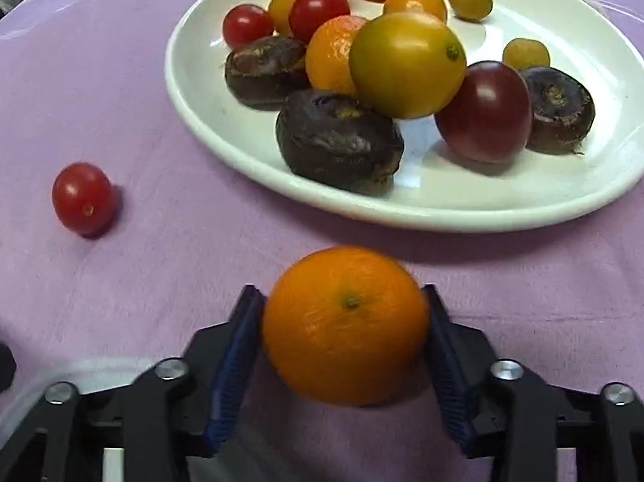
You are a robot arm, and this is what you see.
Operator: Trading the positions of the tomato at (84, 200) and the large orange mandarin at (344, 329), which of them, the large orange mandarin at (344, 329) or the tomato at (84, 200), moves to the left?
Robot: the large orange mandarin
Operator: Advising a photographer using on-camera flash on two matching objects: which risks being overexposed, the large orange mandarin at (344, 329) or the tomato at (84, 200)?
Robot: the large orange mandarin
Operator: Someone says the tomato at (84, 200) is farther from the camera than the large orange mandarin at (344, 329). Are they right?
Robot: yes
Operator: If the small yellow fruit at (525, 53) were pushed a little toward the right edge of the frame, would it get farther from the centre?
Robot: yes
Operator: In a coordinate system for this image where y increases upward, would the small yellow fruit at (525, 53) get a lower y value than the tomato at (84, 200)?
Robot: no
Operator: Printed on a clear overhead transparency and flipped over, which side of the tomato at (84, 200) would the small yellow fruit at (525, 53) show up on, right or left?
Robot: left
